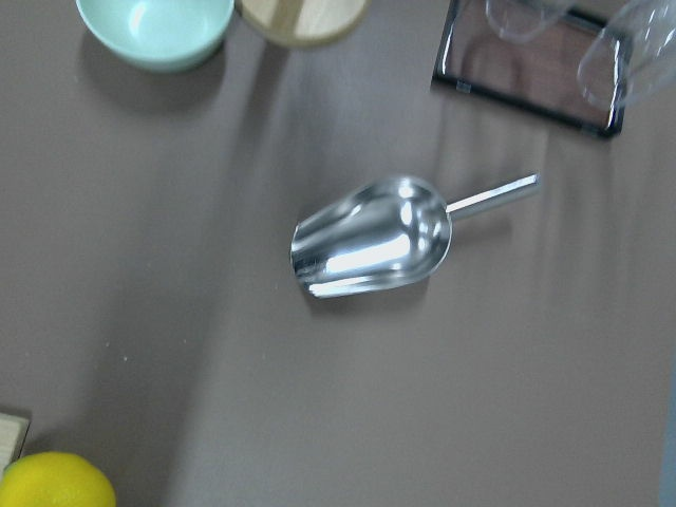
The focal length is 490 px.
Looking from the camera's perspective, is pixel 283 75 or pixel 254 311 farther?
pixel 283 75

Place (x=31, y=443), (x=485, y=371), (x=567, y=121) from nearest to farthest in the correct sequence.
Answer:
1. (x=31, y=443)
2. (x=485, y=371)
3. (x=567, y=121)

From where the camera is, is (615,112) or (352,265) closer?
(352,265)

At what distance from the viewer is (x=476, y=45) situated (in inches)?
20.91

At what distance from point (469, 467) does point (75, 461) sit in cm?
33.4

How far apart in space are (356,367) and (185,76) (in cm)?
32.5

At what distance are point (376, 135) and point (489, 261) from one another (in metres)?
0.171

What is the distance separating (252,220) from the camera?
46.2cm

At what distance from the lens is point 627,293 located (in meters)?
0.509

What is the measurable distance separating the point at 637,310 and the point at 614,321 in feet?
0.101

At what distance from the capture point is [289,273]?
1.502 feet

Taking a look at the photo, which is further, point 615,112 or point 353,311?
point 615,112

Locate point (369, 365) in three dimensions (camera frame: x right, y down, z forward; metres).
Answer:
(0.028, 0.106, 0.453)

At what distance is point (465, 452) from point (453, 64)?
0.392 metres

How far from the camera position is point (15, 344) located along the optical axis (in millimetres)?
410

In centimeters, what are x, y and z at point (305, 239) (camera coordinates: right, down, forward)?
(-3.1, -1.2, 44.8)

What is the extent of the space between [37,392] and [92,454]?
0.227ft

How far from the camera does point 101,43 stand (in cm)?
47.1

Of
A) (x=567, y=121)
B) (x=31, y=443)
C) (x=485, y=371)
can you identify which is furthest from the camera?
(x=567, y=121)

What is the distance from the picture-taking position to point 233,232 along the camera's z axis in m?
0.456

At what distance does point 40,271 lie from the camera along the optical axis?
0.424 meters

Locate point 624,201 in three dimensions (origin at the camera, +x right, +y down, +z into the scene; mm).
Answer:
(309, -55, 528)

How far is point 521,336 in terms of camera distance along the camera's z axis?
0.482 m
